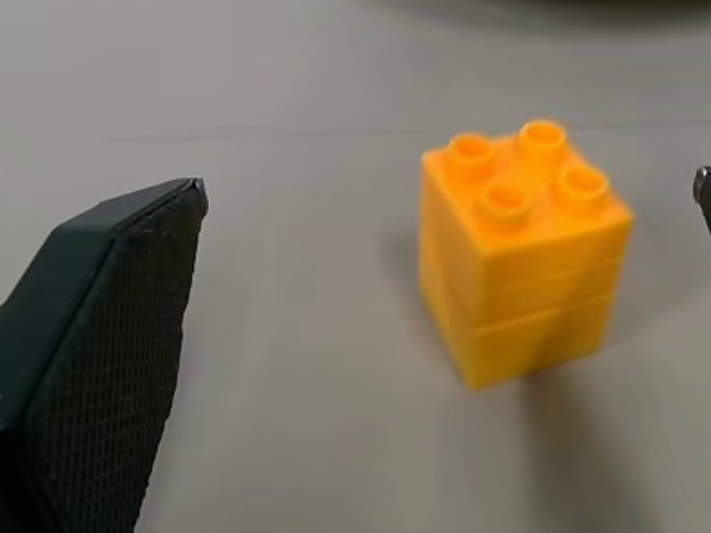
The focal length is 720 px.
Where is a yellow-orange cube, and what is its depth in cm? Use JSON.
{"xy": [521, 251], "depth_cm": 12.3}
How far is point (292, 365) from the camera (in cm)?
14.5
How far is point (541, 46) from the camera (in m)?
0.258
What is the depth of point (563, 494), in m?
0.123
